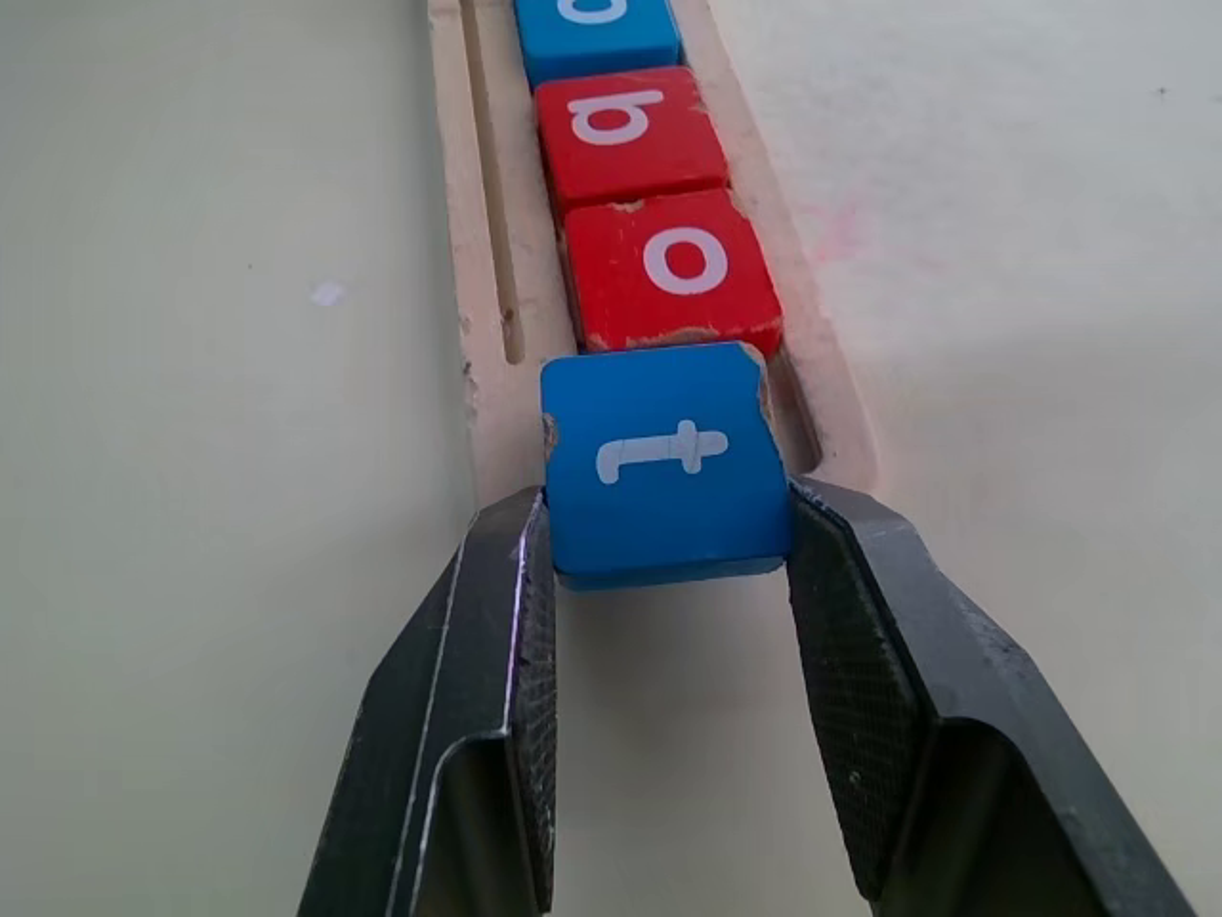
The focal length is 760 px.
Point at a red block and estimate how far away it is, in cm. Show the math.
Location: (625, 134)
Endpoints: (544, 150), (708, 122)
Apparent span = √((708 − 544)² + (150 − 122)²) = 166 px
True span ≈ 3.1 cm
Distance from the camera = focal length × true span ÷ apparent span = 760 × 3.1 ÷ 166 = 14.2 cm
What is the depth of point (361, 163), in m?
0.152
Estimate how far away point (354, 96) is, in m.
0.160
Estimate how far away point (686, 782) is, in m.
0.098
